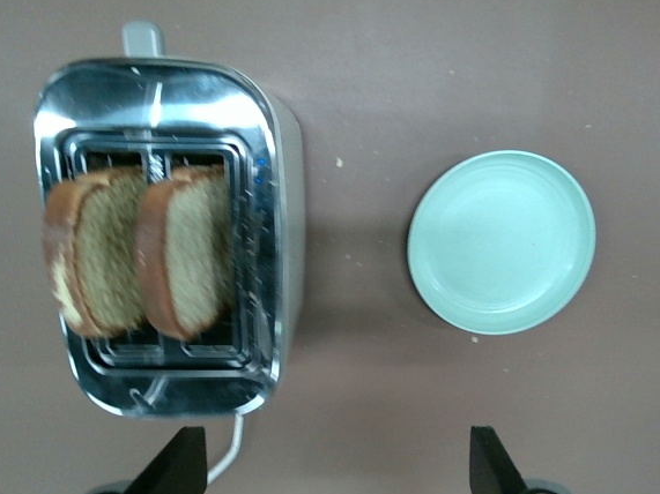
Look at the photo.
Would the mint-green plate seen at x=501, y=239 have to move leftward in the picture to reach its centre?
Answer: yes
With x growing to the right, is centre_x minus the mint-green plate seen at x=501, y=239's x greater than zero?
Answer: no
